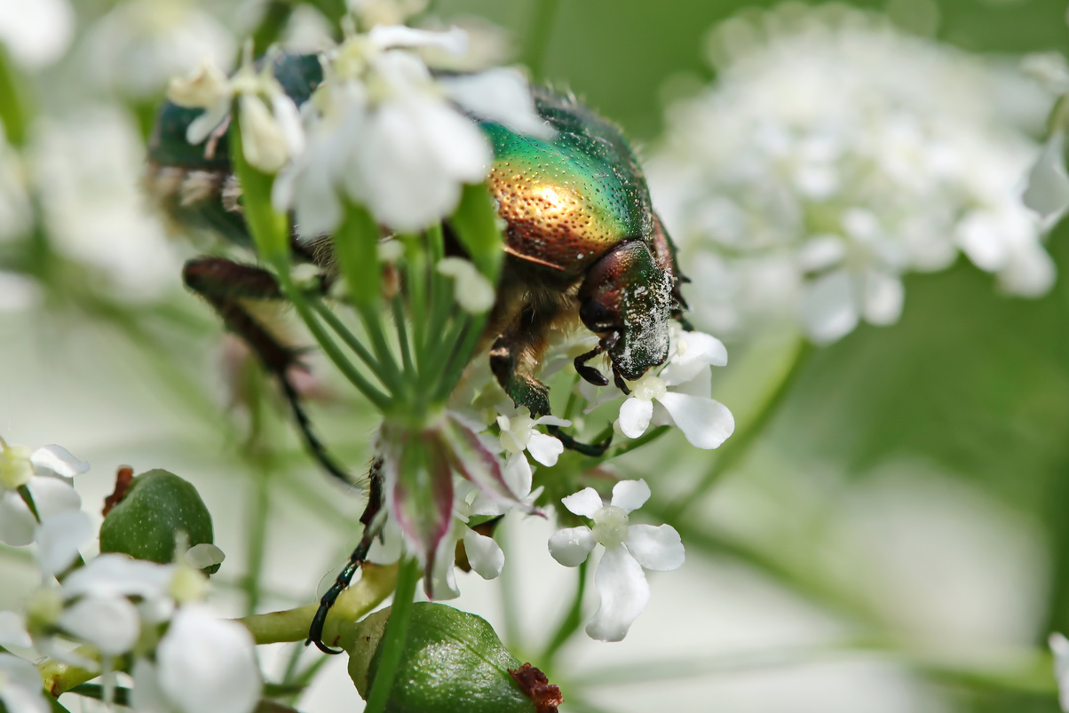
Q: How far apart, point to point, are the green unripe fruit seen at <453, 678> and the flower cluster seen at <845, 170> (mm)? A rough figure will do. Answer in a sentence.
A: It comes to 32mm.
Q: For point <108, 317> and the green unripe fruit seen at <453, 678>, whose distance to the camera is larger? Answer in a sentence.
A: I think point <108, 317>.
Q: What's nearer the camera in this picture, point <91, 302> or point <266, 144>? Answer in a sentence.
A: The nearer one is point <266, 144>.
